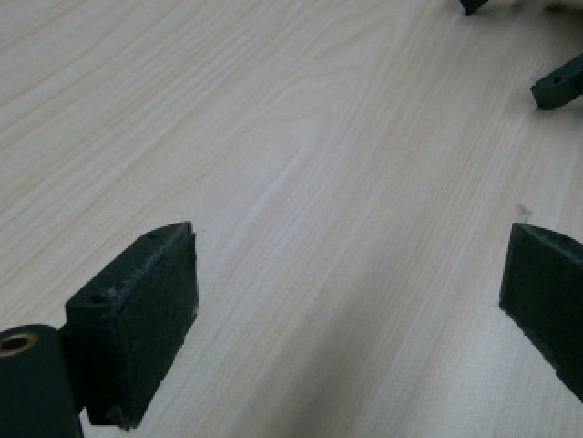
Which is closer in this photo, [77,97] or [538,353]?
[538,353]

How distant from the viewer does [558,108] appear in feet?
0.704

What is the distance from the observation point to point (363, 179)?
18.8 centimetres

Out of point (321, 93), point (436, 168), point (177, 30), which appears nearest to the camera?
point (436, 168)

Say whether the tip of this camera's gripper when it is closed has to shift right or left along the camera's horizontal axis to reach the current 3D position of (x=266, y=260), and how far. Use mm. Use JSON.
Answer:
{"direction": "left", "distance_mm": 27}

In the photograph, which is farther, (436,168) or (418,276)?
(436,168)

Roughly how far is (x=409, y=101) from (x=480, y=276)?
0.342 feet

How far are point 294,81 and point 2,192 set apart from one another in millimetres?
150

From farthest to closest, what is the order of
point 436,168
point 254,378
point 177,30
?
1. point 177,30
2. point 436,168
3. point 254,378

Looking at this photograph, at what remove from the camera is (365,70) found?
227mm

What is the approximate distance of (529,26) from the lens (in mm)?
253

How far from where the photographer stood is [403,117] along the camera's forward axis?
0.209 metres

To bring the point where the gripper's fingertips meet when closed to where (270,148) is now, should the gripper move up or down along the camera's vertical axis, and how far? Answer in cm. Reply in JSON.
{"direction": "up", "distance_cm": 4.2}

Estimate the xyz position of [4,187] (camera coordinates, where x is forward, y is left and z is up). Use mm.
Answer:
(183, 128, 14)

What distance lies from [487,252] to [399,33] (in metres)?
0.153

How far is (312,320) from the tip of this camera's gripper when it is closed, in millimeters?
53

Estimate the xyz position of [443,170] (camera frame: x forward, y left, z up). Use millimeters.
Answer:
(191, -75, 24)

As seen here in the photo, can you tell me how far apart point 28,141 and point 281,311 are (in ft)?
0.486

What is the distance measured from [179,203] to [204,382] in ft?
0.253

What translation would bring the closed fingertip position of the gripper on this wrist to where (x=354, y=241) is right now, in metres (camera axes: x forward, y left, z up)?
(0.059, -0.011, -0.002)

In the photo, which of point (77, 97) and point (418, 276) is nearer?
point (418, 276)

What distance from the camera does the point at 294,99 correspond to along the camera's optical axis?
0.701 ft

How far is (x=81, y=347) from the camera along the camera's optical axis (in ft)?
0.213

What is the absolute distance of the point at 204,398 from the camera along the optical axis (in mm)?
141

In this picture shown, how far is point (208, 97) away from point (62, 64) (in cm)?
8.5

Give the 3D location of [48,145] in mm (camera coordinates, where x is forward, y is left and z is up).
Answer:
(195, 116, 35)

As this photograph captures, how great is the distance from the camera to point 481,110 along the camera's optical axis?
212 millimetres
